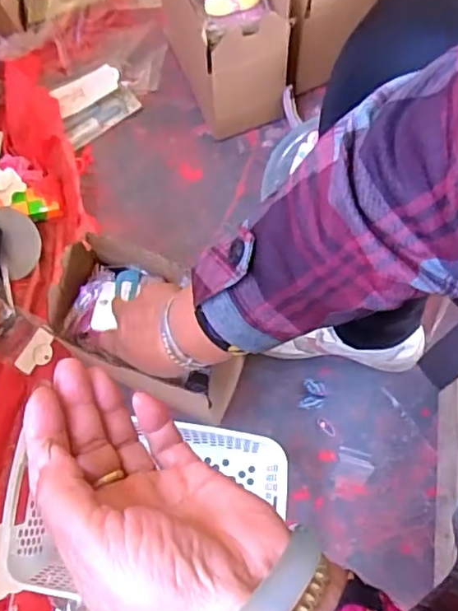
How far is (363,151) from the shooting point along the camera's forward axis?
297 mm

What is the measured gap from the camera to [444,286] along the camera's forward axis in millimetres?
320

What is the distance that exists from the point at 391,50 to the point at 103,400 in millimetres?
270

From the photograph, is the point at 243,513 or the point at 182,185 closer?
the point at 243,513

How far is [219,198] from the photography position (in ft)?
2.732

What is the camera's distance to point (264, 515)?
0.217 metres

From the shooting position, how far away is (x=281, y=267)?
35.8cm

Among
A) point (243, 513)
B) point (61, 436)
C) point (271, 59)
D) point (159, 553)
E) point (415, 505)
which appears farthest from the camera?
point (271, 59)

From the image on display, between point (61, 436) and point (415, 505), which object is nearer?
point (61, 436)

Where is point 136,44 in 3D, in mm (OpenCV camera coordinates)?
(-136, -379, 908)

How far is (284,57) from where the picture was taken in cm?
76.4

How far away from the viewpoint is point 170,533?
194 millimetres

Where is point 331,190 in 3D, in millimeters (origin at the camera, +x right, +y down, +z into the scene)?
(55, -59, 316)

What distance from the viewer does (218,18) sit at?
0.722 m

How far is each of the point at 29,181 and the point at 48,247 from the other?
0.310 ft

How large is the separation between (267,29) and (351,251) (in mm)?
480

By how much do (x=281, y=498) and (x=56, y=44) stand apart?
0.717 meters

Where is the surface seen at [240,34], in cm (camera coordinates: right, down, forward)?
(1.3, -30.5, 70.6)

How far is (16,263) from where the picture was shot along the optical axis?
777 millimetres

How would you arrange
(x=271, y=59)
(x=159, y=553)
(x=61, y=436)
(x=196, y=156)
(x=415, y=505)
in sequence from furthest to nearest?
(x=196, y=156) → (x=271, y=59) → (x=415, y=505) → (x=61, y=436) → (x=159, y=553)

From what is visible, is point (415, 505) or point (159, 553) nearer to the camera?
point (159, 553)

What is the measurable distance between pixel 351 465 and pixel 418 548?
133mm

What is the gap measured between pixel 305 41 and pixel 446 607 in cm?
69.2
